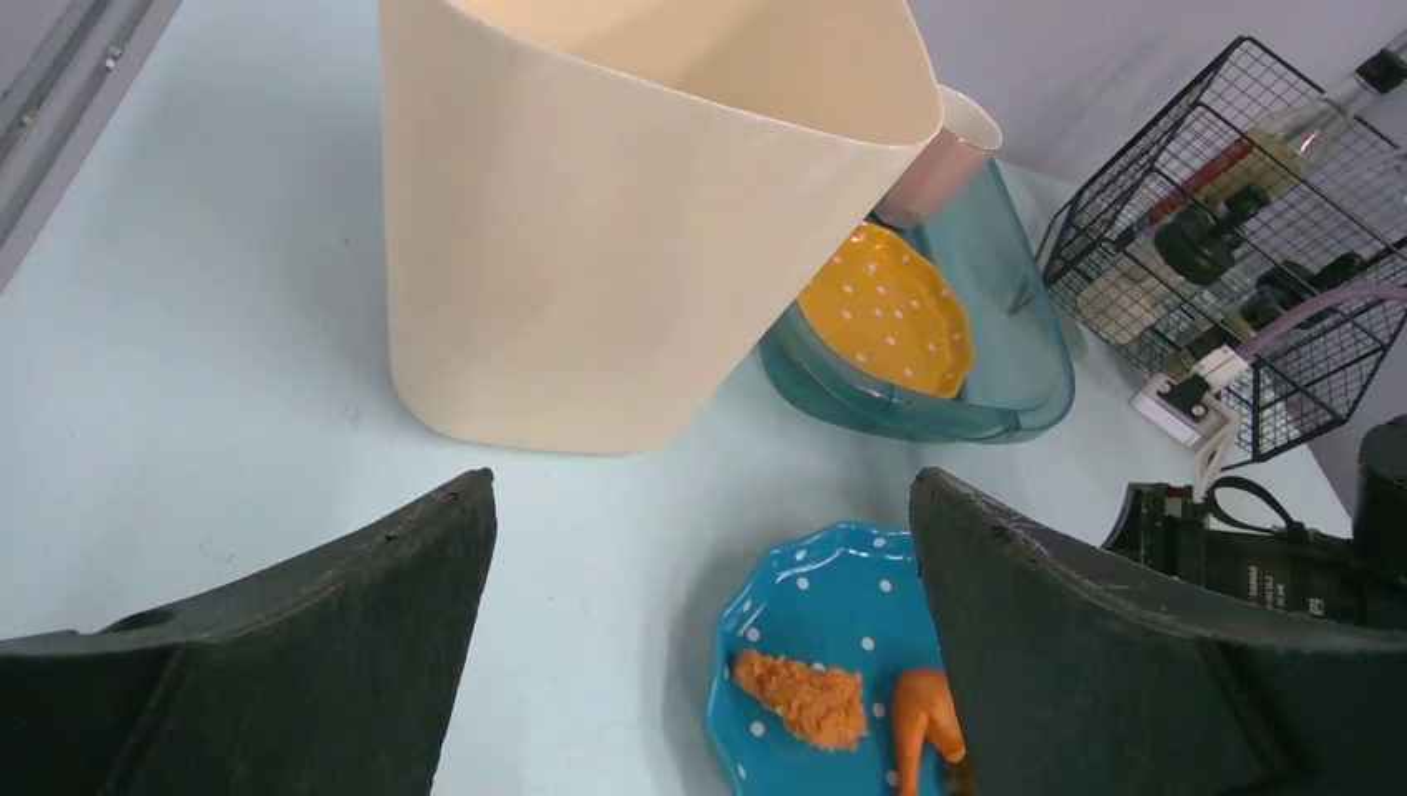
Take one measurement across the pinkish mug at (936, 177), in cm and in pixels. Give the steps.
Physical size ≈ 12.0 cm
Endpoints: (910, 228), (976, 105)
Apparent size = √((976 − 910)² + (228 − 105)²) = 140 px
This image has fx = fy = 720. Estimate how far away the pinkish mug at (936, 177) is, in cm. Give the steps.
Depth = focal length × physical size / apparent size = 720 × 12.0 / 140 = 61.7 cm
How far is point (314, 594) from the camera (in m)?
0.084
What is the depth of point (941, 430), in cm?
46.9
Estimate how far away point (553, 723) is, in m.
0.350
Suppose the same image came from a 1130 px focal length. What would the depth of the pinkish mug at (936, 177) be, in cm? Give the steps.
Depth = focal length × physical size / apparent size = 1130 × 12.0 / 140 = 96.9 cm
